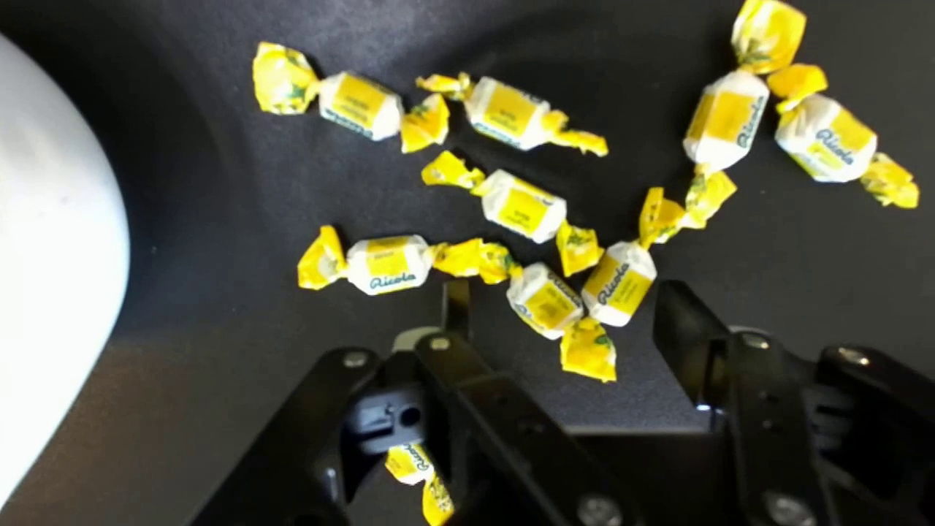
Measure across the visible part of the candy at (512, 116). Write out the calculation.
True span: about 5.6 cm
Edge pixels: (420, 78), (604, 155)
Span in the image = sqrt((604 - 420)^2 + (155 - 78)^2) = 199 px
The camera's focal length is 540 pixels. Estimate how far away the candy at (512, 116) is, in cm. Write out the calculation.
Distance from the camera = focal length * true span / span in the image = 540 * 5.6 / 199 = 15.2 cm
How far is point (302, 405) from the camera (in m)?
0.10
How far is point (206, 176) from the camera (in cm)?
16.8
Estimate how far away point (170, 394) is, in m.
0.19
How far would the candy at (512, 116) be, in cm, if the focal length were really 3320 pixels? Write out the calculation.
Distance from the camera = focal length * true span / span in the image = 3320 * 5.6 / 199 = 93.4 cm
